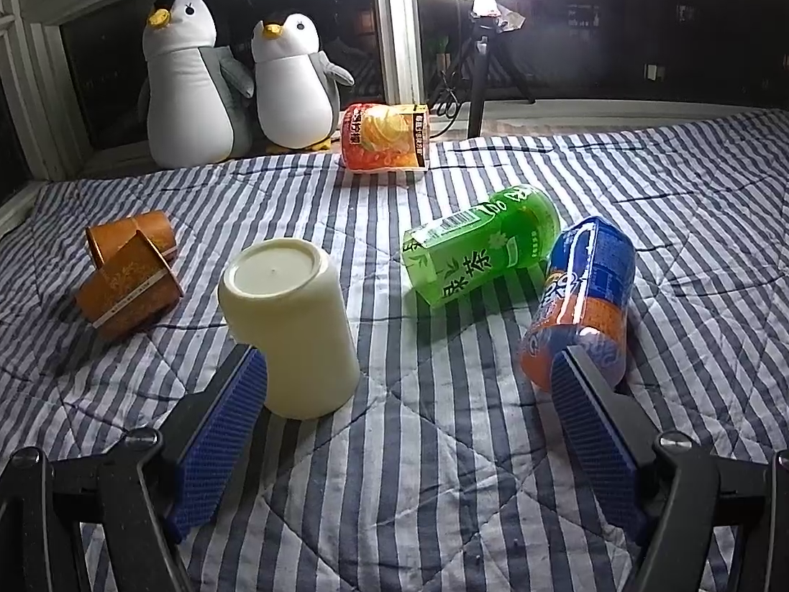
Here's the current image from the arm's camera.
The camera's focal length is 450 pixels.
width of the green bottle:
6 cm.
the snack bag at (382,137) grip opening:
10 cm.
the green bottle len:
13 cm.
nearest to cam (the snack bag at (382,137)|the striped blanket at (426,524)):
The striped blanket.
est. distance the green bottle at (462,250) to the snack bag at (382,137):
22 cm.
